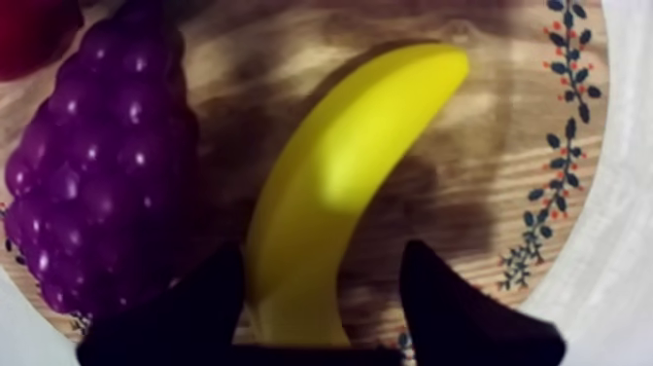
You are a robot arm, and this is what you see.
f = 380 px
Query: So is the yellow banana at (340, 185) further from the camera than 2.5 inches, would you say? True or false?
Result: true
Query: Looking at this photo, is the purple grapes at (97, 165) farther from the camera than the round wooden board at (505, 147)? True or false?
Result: false
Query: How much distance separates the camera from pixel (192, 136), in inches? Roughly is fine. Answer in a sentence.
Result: It's roughly 5 inches from the lens.
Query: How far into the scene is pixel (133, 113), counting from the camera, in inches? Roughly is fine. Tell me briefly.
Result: Close to 4 inches.
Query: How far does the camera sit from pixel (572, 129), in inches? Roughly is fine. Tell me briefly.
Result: Close to 5 inches.
